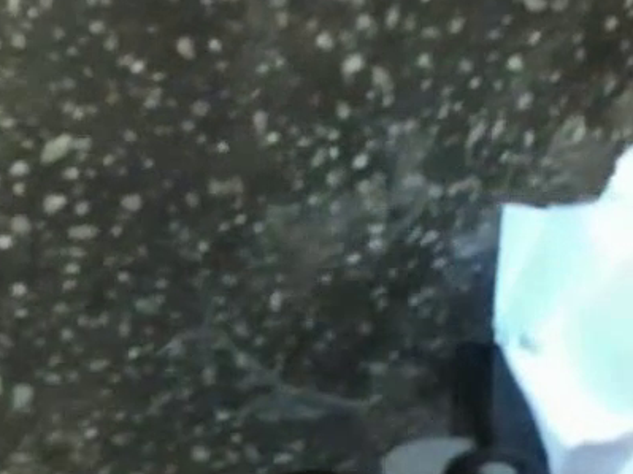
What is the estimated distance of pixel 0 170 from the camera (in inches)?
5.87

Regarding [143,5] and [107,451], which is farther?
[107,451]

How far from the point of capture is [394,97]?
0.507ft

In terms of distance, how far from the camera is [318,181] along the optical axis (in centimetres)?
15.8

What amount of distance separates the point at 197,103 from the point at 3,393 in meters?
0.050

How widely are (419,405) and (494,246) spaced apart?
3.2cm

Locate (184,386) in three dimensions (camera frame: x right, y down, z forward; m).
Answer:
(-0.019, 0.022, 0.168)

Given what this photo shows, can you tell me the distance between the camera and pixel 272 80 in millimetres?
150

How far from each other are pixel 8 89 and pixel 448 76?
5.6cm

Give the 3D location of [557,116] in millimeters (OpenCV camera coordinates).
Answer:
(33, -17, 160)

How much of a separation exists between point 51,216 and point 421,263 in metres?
0.052

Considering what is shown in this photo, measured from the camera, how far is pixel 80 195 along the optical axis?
0.501ft

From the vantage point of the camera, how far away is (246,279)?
16.2cm

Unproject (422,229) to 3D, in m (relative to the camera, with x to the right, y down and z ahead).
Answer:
(0.015, -0.001, 0.164)

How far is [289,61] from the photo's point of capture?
150mm

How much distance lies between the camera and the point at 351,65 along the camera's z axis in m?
0.151

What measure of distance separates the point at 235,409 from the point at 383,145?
0.150 ft

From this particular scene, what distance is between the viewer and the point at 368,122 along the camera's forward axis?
0.155 metres

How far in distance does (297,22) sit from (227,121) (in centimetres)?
1.6
